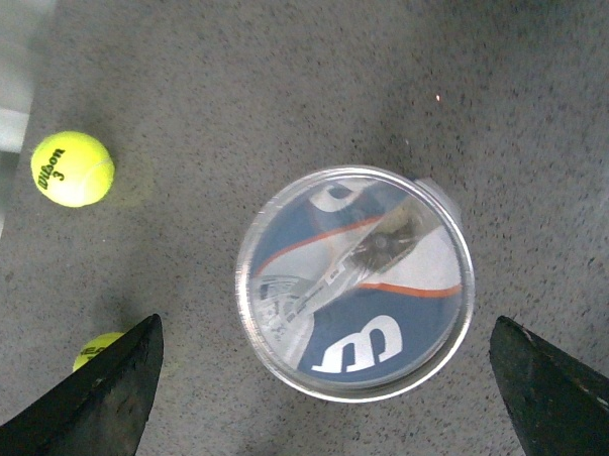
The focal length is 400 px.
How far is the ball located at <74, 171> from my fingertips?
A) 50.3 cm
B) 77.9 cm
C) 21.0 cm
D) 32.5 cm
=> D) 32.5 cm
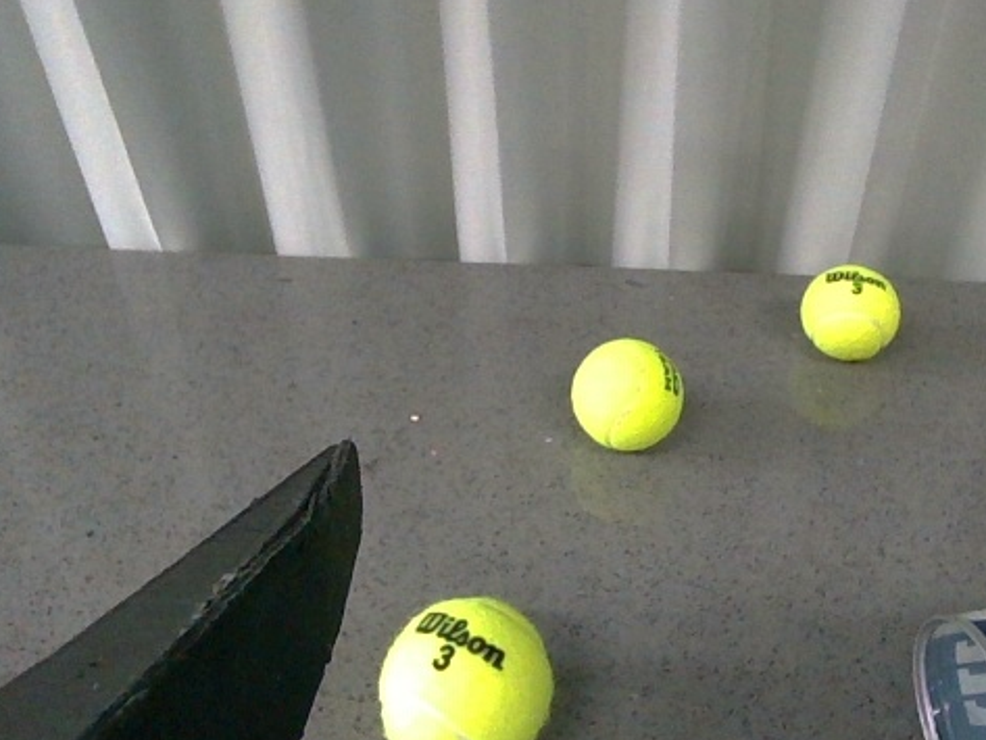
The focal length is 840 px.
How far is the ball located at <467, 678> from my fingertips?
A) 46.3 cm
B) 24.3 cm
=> B) 24.3 cm
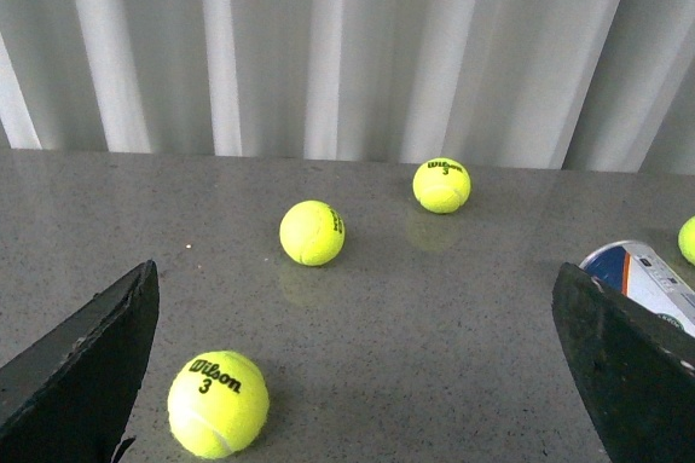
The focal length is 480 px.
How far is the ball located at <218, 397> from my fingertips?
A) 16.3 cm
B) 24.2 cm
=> B) 24.2 cm
